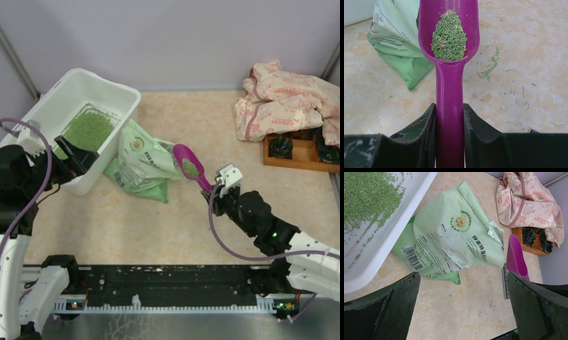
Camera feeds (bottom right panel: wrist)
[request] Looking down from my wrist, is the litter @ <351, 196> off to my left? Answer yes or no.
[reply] yes
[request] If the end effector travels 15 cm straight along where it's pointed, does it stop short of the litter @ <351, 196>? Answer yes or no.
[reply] yes
